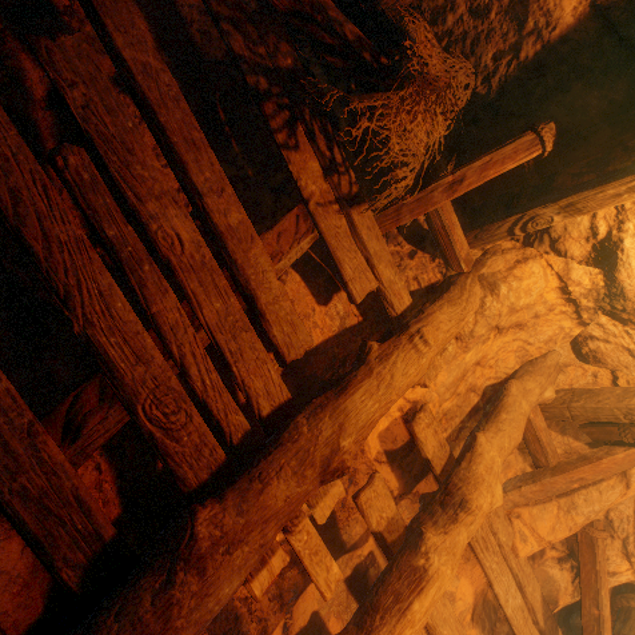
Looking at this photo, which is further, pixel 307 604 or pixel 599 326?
pixel 599 326

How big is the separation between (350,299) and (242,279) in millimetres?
831

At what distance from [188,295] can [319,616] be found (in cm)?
248

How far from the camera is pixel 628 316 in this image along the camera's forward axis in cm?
345

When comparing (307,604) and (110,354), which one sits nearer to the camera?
(110,354)

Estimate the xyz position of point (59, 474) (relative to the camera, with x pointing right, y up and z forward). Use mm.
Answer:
(-977, -595, 1577)

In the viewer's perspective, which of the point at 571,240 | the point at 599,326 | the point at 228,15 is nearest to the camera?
the point at 228,15

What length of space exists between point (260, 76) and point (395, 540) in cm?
297

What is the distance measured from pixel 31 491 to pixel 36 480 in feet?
0.13

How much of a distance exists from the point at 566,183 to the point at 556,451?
2.28m

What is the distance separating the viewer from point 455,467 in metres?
3.04

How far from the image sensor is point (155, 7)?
262cm

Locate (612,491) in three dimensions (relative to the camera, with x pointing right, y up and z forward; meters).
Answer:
(2.53, -1.50, 3.65)

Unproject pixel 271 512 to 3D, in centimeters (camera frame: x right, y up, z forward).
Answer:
(-20, -85, 183)

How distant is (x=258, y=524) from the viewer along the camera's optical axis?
177 cm

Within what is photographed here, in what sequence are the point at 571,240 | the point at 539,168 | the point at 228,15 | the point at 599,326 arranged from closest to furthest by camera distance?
1. the point at 228,15
2. the point at 539,168
3. the point at 571,240
4. the point at 599,326

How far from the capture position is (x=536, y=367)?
3769mm

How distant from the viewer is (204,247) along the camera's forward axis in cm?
215

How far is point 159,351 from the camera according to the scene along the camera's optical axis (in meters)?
1.92

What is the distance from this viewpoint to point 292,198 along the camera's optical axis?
3.19 metres

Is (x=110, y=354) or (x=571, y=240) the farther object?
(x=571, y=240)

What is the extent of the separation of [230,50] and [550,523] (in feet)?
14.2

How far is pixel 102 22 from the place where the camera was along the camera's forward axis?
199cm
